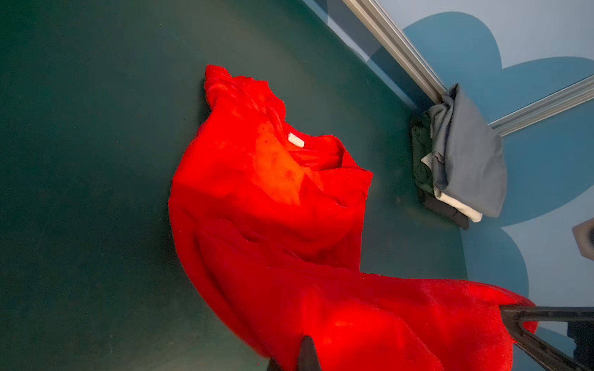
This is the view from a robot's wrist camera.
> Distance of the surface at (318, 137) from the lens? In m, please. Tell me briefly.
Maybe 0.361 metres.
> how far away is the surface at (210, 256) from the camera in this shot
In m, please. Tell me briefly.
Around 0.160 metres.
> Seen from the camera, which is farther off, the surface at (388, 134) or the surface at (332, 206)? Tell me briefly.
The surface at (388, 134).
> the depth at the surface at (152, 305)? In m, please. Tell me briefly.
0.184 metres, roughly.
